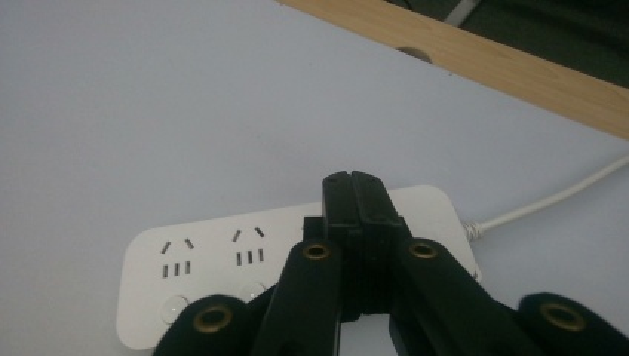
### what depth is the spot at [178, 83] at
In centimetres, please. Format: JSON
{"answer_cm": 29.8}

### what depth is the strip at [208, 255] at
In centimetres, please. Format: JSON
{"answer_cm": 18.7}

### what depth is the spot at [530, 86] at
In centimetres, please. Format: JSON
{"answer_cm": 31.2}

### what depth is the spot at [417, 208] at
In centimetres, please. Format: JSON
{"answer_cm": 20.3}

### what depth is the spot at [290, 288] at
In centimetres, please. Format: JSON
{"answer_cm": 6.1}

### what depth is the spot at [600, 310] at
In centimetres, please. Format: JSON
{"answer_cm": 20.3}

